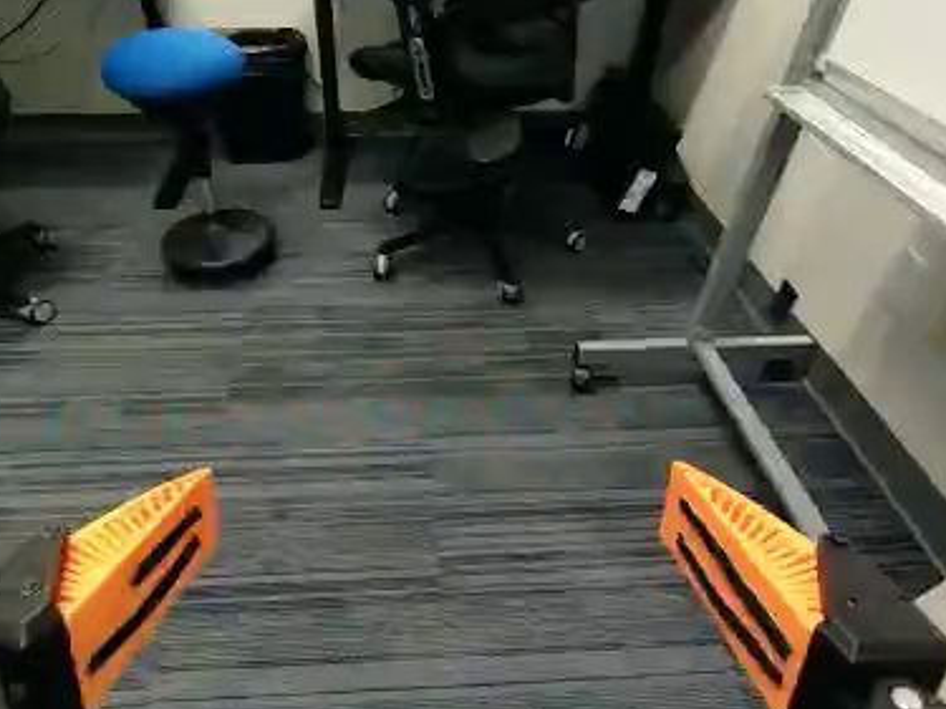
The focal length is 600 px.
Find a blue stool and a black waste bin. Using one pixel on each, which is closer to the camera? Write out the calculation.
Blue stool: pixel (170, 69), depth ≈ 129.4 cm
Black waste bin: pixel (266, 124), depth ≈ 216.2 cm
Depths: 129.4 < 216.2
Closer: blue stool
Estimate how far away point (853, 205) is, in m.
1.255
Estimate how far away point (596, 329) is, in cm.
154.8
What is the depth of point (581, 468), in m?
1.220
